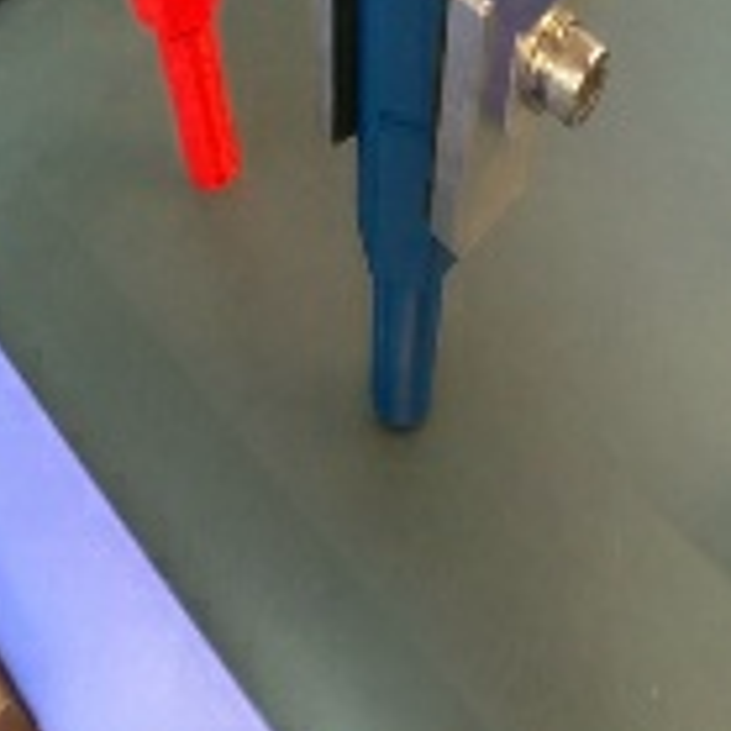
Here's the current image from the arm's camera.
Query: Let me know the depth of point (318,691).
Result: roughly 17.5 centimeters
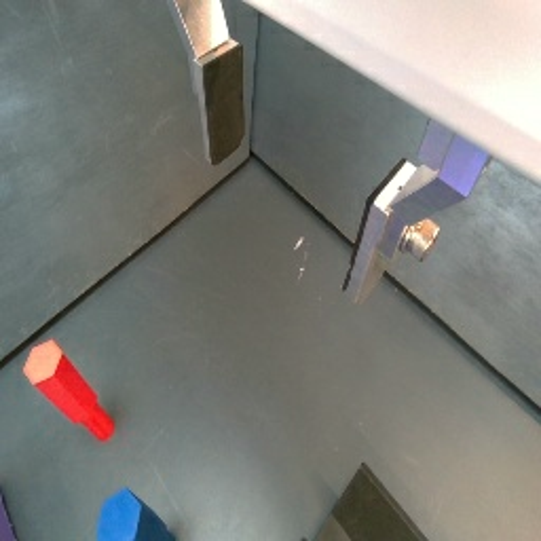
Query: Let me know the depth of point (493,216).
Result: roughly 29.0 centimeters
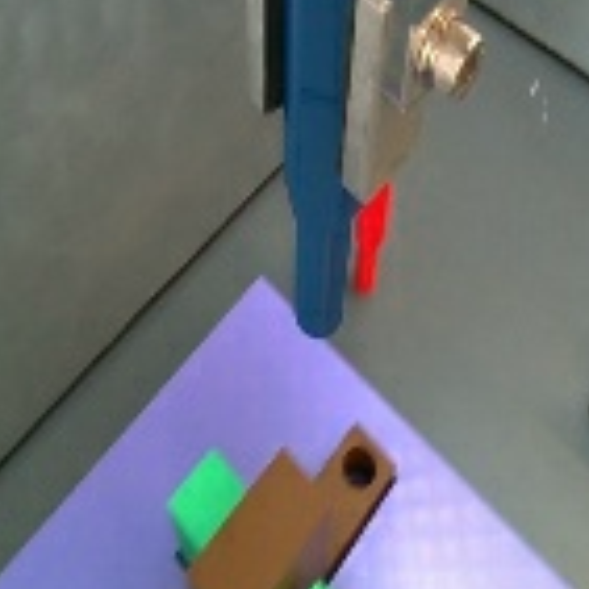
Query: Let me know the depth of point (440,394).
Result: roughly 46.0 centimeters
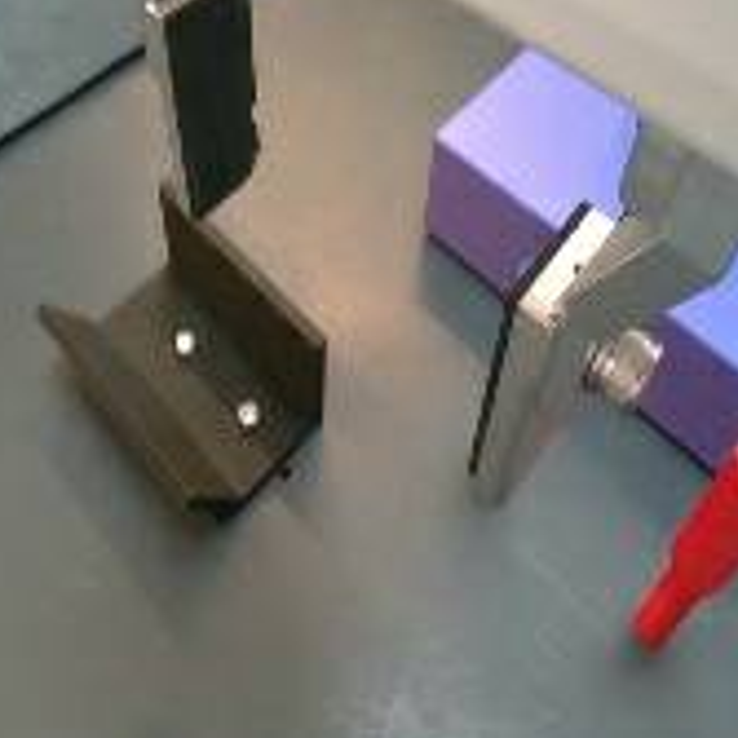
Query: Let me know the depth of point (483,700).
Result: roughly 29.3 centimeters
